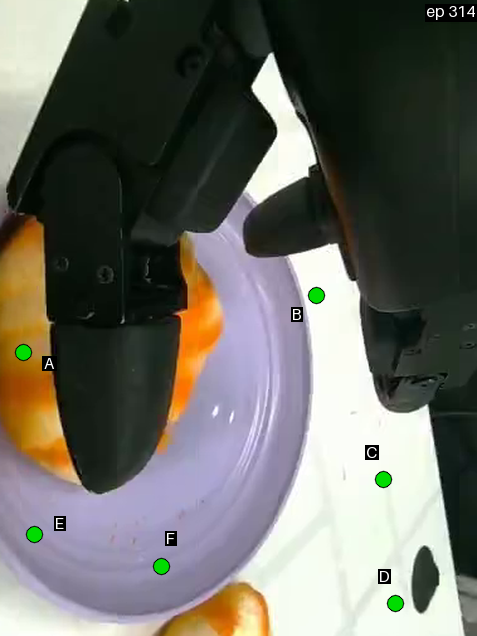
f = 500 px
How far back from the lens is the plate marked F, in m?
approximately 0.212m
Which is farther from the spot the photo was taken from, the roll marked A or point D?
point D
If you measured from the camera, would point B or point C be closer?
point B
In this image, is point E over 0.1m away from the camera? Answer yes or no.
yes
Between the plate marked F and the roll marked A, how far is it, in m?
approximately 0.119m
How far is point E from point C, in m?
approximately 0.326m
